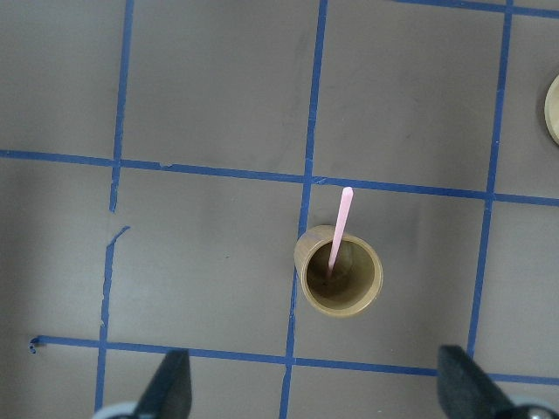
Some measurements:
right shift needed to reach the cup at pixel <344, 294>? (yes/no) Yes
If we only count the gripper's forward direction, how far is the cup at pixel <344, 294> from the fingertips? The cup at pixel <344, 294>: 29.3 cm.
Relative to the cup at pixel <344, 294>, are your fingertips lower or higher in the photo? In the photo, the fingertips appear lower than the cup at pixel <344, 294>.
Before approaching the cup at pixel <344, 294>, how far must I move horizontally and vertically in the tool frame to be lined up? It's 5.9 cm right and 6.6 cm down in the gripper's frame.
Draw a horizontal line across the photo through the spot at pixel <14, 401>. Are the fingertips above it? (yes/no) Yes.
